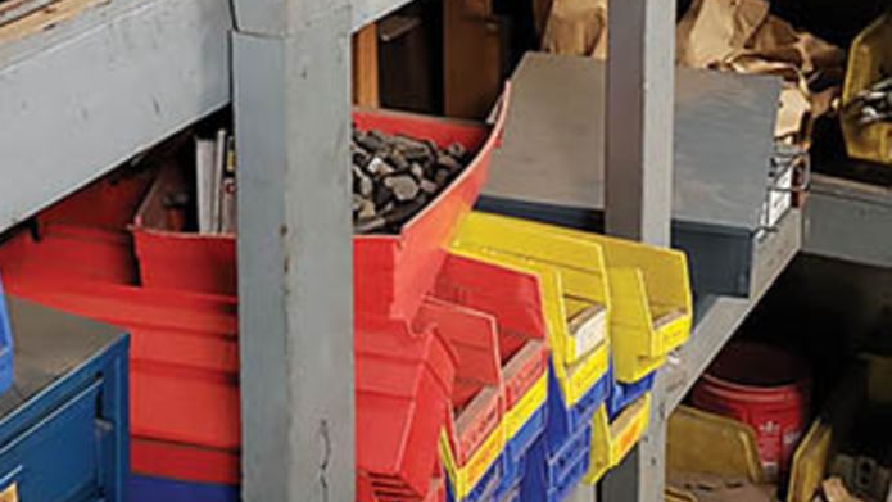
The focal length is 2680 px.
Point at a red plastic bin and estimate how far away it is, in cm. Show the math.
Location: (372, 253)
Opposite edges: (145, 277), (481, 189)
Span in the image = sqrt((481 - 145)^2 + (277 - 189)^2) = 347 px
Real span: about 28.0 cm
Depth = focal length * real span / span in the image = 2680 * 28.0 / 347 = 216.3 cm
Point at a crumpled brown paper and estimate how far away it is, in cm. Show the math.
Location: (763, 54)
Opposite edges: (688, 7), (836, 103)
Span in the image = sqrt((836 - 688)^2 + (103 - 7)^2) = 176 px
Real span: about 22.5 cm
Depth = focal length * real span / span in the image = 2680 * 22.5 / 176 = 342.6 cm
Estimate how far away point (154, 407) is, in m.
2.08
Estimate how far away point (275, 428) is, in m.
1.99
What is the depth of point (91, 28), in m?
1.81
